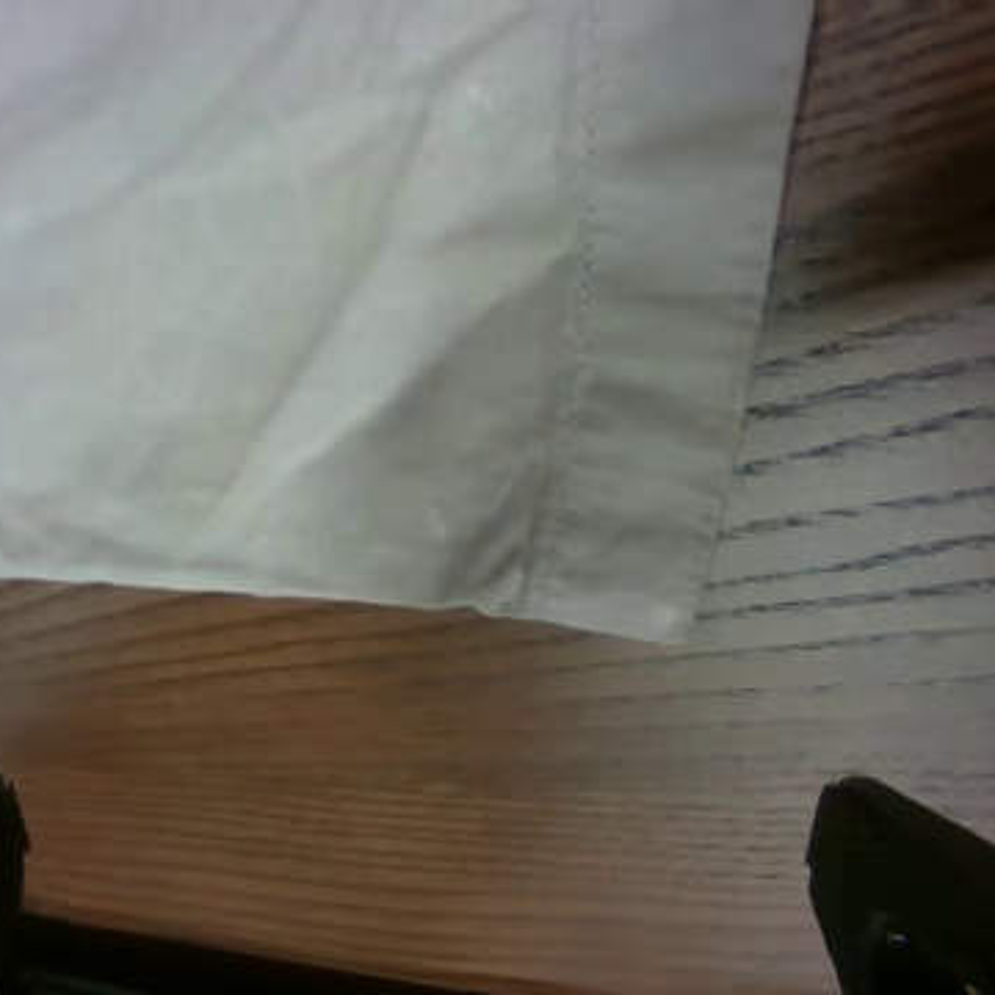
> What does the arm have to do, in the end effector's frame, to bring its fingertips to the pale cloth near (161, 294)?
left 1.9 inches, up 1.4 inches and forward 3.7 inches
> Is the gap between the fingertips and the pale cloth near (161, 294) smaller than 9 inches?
yes
